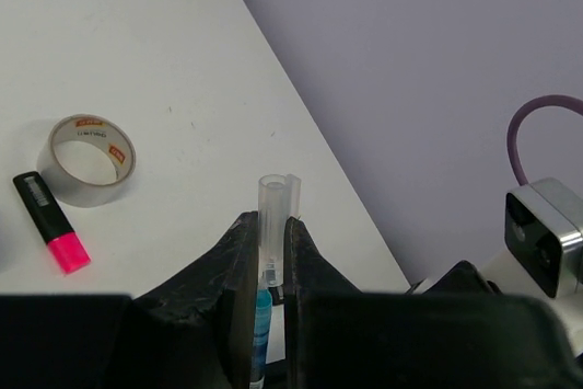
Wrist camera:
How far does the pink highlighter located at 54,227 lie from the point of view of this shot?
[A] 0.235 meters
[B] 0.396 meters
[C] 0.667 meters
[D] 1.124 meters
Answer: [B]
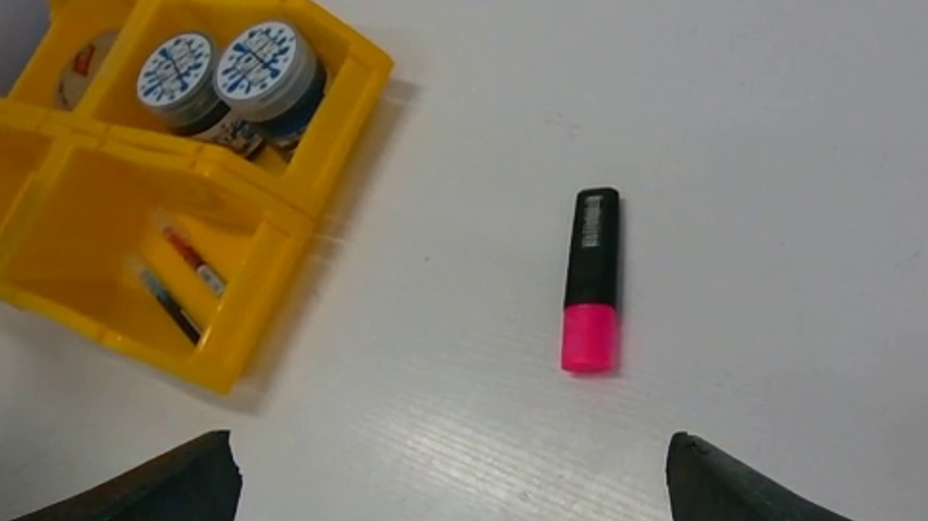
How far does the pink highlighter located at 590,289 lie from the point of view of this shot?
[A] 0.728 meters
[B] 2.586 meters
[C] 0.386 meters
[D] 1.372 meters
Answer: [C]
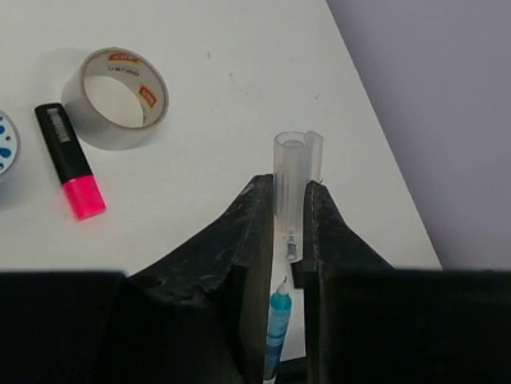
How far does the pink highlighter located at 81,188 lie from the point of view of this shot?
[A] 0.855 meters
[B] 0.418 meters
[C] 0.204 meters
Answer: [B]
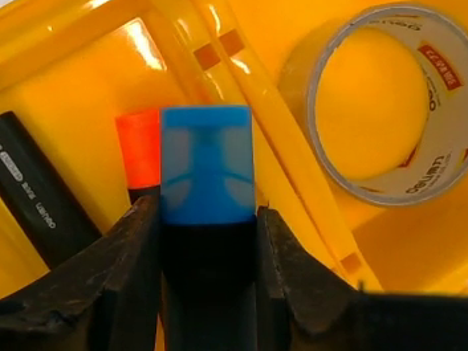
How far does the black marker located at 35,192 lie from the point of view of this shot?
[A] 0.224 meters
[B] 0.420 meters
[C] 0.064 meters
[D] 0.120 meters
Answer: [A]
